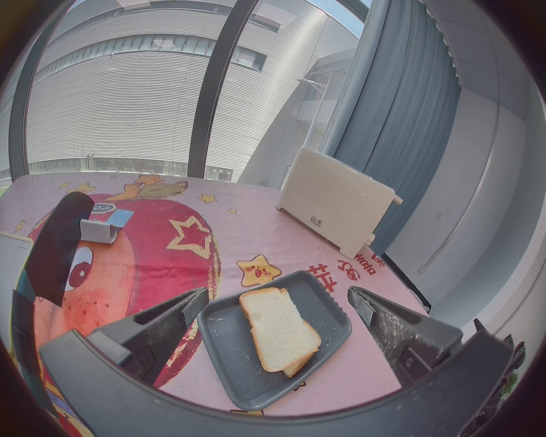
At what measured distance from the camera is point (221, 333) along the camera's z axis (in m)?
0.118

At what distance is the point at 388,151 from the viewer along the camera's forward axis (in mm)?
782

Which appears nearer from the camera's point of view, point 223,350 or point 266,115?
point 223,350

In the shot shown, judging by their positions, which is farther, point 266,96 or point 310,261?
point 266,96

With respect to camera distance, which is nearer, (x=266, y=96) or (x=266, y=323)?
(x=266, y=323)

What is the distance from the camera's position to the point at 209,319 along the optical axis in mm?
122

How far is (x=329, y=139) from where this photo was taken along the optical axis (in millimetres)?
639

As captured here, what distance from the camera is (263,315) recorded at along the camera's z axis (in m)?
0.132

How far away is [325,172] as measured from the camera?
0.943ft

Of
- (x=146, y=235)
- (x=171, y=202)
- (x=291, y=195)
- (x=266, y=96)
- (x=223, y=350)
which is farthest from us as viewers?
(x=266, y=96)

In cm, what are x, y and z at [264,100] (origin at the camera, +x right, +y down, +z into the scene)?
(-4.0, -54.0, 57.4)

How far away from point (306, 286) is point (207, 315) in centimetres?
13.5

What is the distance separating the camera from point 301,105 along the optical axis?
0.632 meters

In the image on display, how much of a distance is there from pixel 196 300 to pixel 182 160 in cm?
73.5

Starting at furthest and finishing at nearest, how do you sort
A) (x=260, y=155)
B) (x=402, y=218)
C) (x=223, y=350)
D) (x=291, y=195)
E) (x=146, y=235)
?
(x=402, y=218), (x=260, y=155), (x=291, y=195), (x=146, y=235), (x=223, y=350)

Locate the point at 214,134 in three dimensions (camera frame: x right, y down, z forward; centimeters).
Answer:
(-26.6, -38.1, 59.6)

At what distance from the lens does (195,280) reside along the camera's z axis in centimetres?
15.7

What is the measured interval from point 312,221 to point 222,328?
0.875 ft

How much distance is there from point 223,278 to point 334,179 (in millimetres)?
262

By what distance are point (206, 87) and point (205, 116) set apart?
121 mm

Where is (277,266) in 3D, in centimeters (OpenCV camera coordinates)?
(0.7, 7.4, 22.1)

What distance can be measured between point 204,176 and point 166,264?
62.2cm

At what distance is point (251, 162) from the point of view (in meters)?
0.739
